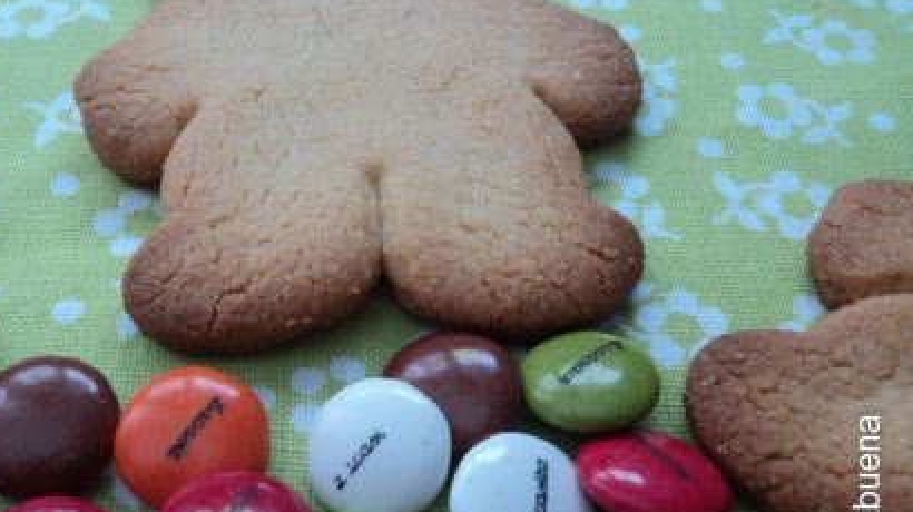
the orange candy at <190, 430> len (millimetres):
14
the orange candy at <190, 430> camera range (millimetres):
143
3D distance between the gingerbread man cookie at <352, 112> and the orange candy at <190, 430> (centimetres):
4.2
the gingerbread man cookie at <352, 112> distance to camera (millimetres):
169
